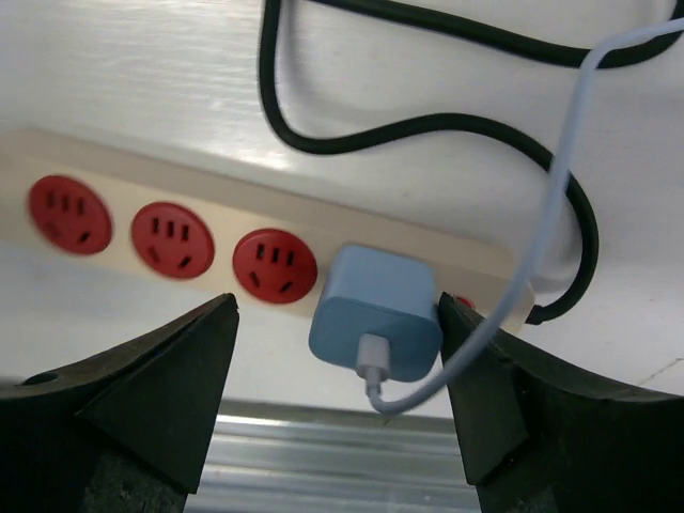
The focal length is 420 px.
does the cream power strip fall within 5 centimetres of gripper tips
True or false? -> False
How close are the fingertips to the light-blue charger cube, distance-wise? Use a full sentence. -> The Euclidean distance from the gripper fingertips to the light-blue charger cube is 1.8 centimetres.
